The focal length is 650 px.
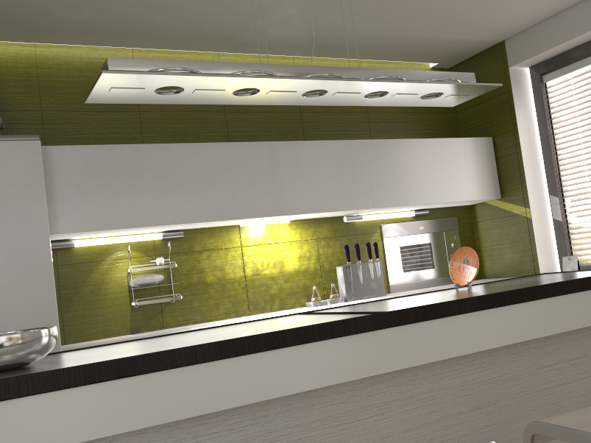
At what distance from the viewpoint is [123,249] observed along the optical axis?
3609 millimetres

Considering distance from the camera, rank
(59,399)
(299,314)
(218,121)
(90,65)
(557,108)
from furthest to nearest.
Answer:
(557,108)
(218,121)
(90,65)
(299,314)
(59,399)

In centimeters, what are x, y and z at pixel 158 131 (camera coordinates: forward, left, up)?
(379, 79, 52)

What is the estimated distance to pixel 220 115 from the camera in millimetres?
3970

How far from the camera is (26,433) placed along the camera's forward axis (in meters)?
1.64

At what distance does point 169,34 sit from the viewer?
11.7 ft

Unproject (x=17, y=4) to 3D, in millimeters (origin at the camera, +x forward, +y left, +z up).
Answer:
(2989, 1258, 984)

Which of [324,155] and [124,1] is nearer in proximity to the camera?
[124,1]

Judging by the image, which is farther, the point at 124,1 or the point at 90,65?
the point at 90,65

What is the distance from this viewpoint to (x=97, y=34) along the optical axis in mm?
3445

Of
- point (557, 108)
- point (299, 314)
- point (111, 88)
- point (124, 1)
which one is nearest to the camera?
point (111, 88)

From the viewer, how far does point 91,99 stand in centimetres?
228

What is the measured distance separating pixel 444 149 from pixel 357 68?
1866mm

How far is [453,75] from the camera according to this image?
281cm

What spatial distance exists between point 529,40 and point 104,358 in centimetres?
346

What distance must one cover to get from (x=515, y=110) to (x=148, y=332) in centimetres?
275

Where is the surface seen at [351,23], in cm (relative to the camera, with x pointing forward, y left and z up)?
(372, -32, 113)

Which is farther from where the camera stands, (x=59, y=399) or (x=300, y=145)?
(x=300, y=145)

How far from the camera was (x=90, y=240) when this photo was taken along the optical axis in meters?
3.51

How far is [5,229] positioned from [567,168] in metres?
3.34

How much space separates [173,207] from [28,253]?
2.49 feet

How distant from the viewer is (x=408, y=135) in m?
4.60

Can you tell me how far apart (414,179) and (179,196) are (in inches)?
61.1
